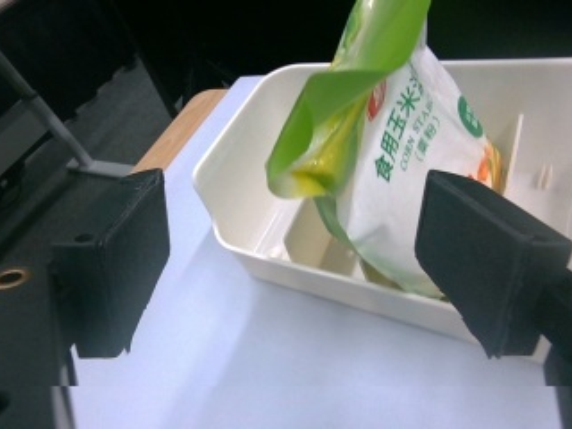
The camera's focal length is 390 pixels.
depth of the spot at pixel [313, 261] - 0.258 m
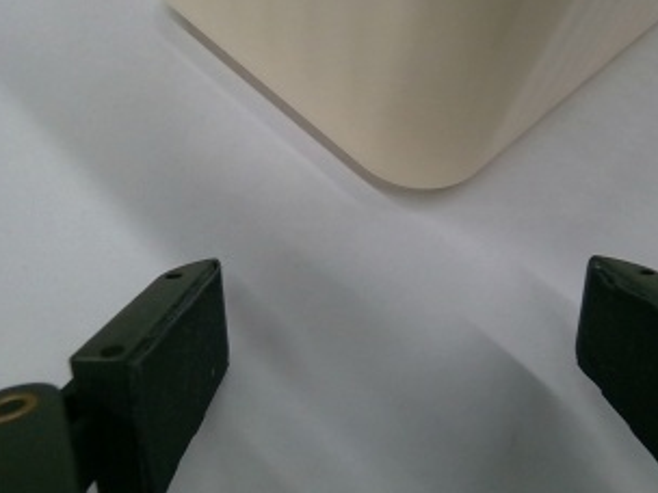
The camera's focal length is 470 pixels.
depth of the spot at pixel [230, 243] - 0.127 m
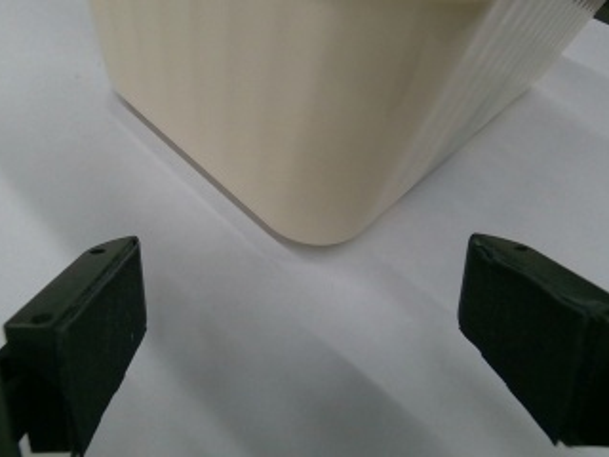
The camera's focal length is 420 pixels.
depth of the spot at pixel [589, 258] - 0.192 m
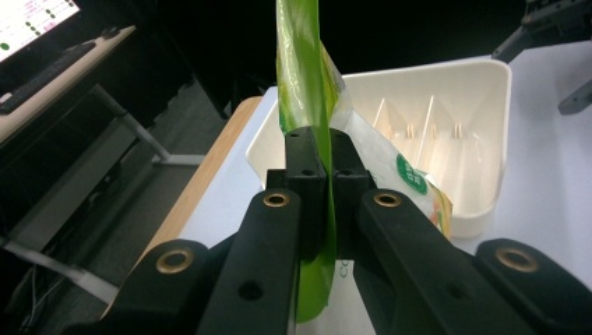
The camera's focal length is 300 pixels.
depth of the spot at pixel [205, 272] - 0.060 m
